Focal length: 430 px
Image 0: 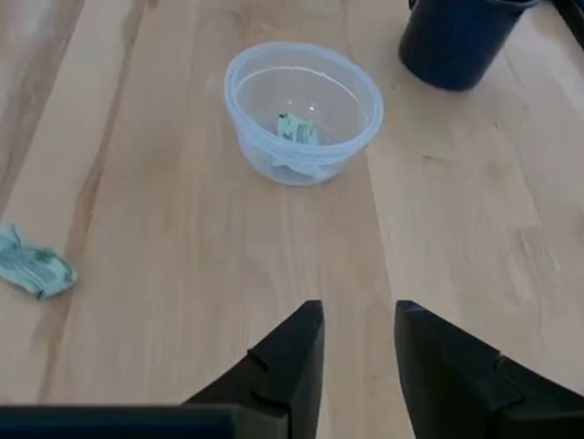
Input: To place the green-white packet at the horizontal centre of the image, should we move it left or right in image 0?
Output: Right.
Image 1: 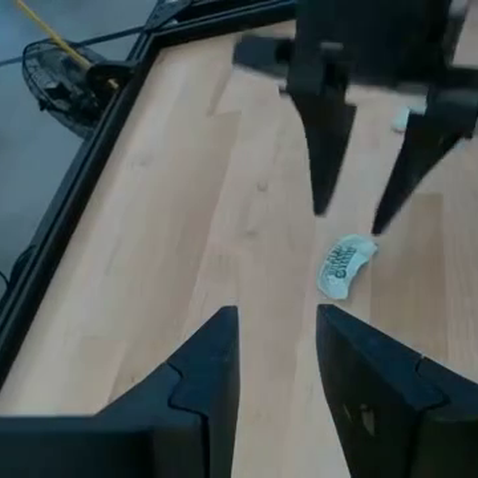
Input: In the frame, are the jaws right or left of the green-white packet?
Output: Left.
